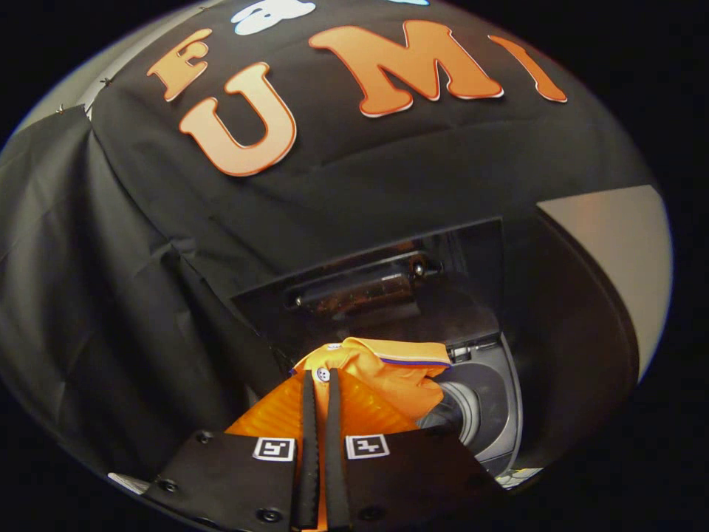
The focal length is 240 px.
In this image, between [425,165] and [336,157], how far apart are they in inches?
8.63

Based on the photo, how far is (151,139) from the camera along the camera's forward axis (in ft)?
1.550

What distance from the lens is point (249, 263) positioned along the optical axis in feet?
2.652

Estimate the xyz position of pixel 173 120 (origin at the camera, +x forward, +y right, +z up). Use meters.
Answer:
(0.442, -0.523, 0.532)

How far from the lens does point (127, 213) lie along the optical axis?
52.1 cm

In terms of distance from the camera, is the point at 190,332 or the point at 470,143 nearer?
the point at 470,143

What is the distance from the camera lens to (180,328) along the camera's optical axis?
1.966ft

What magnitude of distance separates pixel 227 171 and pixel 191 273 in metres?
0.417

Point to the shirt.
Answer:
[381, 376]

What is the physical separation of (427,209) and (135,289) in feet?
2.938

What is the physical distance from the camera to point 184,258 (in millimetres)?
670

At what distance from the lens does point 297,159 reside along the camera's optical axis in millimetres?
546

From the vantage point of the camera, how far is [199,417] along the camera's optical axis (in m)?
0.511

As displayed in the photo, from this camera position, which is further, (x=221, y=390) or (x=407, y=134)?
(x=221, y=390)

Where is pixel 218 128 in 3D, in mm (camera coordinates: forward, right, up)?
(474, -346, 434)

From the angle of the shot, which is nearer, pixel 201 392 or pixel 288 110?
pixel 288 110

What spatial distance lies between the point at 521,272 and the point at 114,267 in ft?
4.382

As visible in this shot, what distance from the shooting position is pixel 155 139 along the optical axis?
475 mm

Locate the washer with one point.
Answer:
(492, 414)
